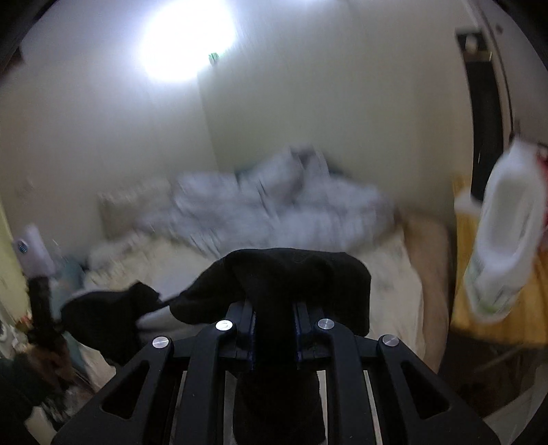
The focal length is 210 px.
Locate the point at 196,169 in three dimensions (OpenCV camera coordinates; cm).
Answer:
(-68.0, -54.4, 175.8)

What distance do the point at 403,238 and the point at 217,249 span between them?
76.5 centimetres

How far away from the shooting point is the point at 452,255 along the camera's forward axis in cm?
56.2

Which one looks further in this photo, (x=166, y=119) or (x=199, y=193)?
(x=166, y=119)

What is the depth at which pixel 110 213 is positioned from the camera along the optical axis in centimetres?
121.5

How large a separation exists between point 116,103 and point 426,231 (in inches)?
83.85

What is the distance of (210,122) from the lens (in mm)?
1681

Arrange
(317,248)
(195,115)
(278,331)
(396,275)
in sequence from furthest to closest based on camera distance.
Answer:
(195,115) > (317,248) > (396,275) > (278,331)

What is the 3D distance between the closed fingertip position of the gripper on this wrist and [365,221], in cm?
68.4

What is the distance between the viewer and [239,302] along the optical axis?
95 millimetres

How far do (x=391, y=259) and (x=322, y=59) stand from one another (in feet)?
3.366

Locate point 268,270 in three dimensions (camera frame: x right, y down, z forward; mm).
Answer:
(-1, 20, 101)

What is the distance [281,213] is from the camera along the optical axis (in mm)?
943

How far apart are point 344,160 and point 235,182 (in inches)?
26.04

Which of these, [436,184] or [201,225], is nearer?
[436,184]

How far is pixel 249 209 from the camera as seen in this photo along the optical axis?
1.039 metres

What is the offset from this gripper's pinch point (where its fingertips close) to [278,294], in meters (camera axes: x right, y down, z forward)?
(0.002, -0.007, -0.035)

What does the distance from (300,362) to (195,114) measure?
6.665 feet

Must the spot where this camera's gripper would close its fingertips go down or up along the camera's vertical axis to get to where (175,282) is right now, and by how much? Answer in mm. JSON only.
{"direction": "down", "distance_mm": 174}

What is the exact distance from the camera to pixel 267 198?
1.139 metres

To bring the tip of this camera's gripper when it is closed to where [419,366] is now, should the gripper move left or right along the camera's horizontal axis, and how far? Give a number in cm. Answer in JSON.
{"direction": "right", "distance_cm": 5.0}

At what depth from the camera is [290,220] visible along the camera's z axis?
31.68 inches

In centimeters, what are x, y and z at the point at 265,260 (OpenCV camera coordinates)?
(-0.3, 1.5, 10.3)

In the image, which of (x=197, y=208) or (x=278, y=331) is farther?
(x=197, y=208)

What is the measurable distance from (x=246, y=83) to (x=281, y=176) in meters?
0.779

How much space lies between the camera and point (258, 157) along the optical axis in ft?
4.906

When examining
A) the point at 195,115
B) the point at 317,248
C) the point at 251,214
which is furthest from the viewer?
the point at 195,115
